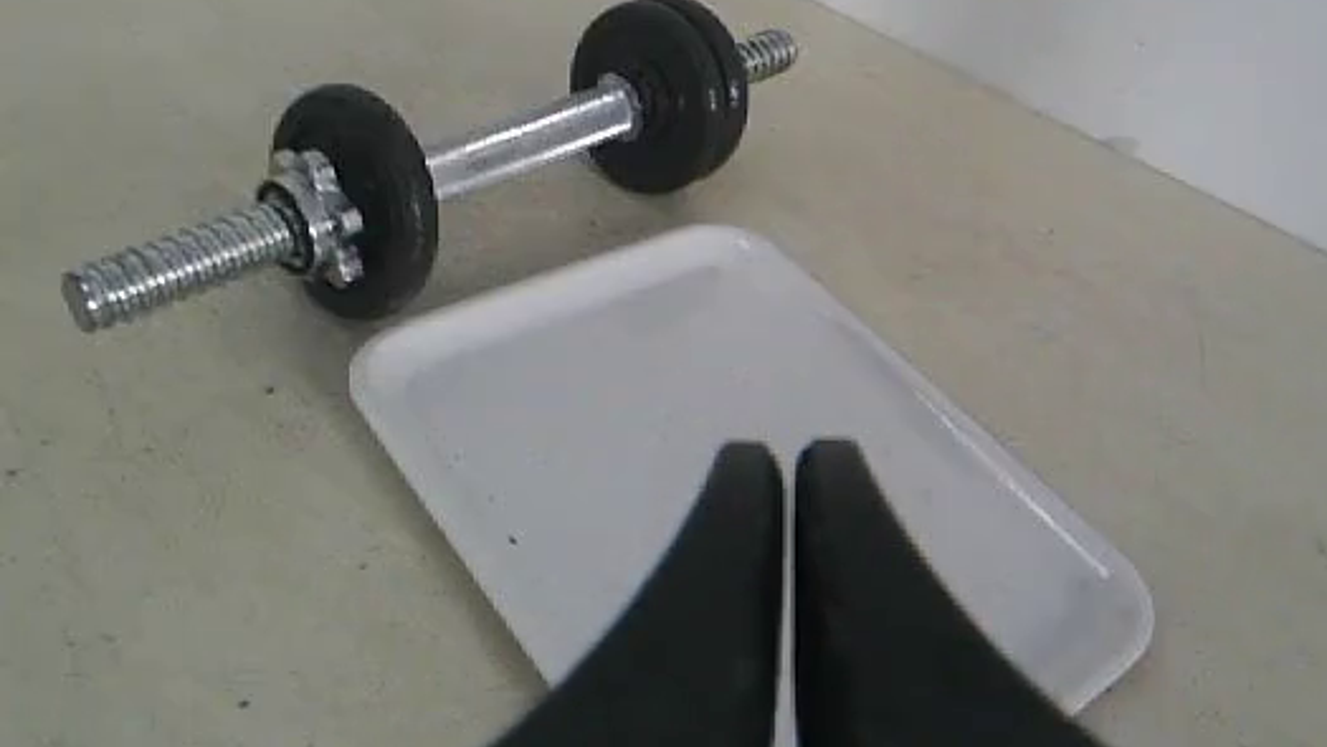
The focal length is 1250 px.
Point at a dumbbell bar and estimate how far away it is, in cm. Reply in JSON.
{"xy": [345, 208], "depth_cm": 45.6}
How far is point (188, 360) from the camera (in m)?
0.460
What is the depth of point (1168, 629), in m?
0.442
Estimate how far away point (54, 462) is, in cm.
41.3
